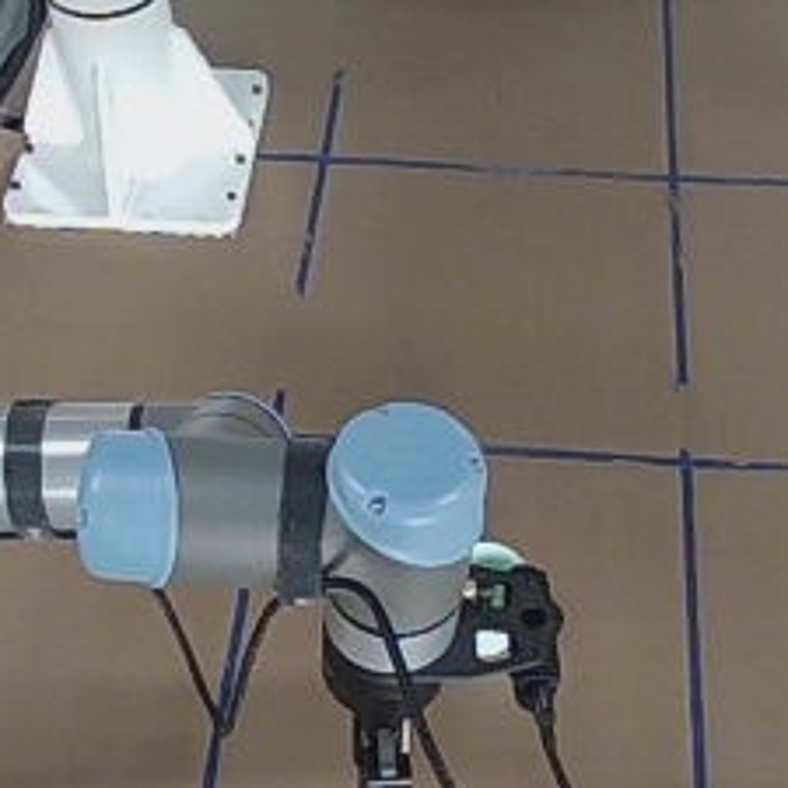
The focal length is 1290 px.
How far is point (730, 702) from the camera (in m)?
1.095
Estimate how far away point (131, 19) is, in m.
1.282
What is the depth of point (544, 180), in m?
1.468
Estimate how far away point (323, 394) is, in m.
1.289
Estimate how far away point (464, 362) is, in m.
1.309
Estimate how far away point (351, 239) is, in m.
1.409
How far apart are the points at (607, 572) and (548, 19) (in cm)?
82.1
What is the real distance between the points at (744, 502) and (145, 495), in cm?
74.3
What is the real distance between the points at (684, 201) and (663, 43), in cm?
29.1
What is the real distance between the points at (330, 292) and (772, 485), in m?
0.497
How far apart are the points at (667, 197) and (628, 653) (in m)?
0.579
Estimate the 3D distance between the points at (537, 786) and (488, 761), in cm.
4.5
